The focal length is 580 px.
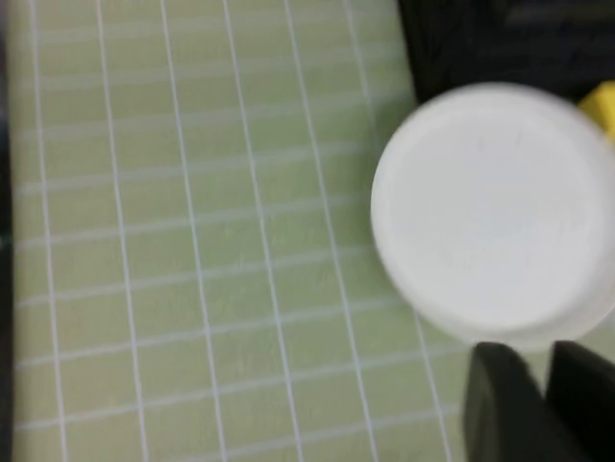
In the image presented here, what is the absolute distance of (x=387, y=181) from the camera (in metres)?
0.45

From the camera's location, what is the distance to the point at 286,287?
435 millimetres

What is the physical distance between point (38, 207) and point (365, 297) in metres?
0.25

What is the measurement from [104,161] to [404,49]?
26.6 cm

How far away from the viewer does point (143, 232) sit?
435 mm

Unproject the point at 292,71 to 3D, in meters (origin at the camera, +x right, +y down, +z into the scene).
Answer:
(-0.009, -0.139, 0.485)

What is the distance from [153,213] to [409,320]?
0.21m

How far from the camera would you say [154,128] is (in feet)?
1.50

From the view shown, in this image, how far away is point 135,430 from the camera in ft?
1.31

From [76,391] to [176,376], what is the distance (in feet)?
0.22

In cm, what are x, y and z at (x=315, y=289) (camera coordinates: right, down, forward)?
(0.9, 3.8, 43.7)

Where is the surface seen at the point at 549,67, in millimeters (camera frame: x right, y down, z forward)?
(207, -144, 493)

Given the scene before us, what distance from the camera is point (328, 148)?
18.45 inches

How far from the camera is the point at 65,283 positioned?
1.375ft

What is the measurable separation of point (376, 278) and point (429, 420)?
4.27 inches

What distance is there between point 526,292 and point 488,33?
21.1 centimetres

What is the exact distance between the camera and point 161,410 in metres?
0.40

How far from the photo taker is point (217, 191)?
17.69 inches
